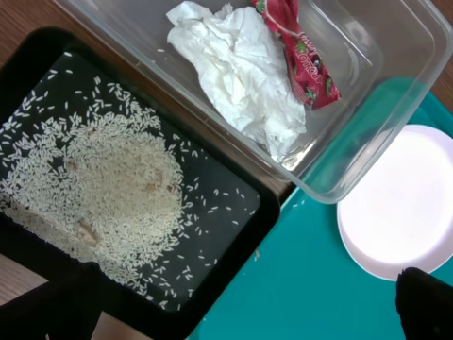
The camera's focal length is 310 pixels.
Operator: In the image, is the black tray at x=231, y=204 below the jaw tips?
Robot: No.
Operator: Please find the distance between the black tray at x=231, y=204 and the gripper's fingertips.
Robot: From the end effector fingertips to the black tray at x=231, y=204 it is 0.243 metres.
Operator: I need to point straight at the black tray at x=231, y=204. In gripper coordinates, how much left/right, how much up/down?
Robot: The sideways and vertical offset from the gripper's axis to the black tray at x=231, y=204 is 0.022 metres left and 0.109 metres down.
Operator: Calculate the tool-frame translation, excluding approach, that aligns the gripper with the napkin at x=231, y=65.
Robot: The in-plane displacement from the gripper axis to the napkin at x=231, y=65 amounts to 0.019 metres left and 0.034 metres up.
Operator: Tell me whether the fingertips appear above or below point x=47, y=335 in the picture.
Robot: The fingertips appear above point x=47, y=335 in the picture.
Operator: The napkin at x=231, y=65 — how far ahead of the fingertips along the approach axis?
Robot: The gripper's remaining advance to be level with the napkin at x=231, y=65 is 0.234 metres.
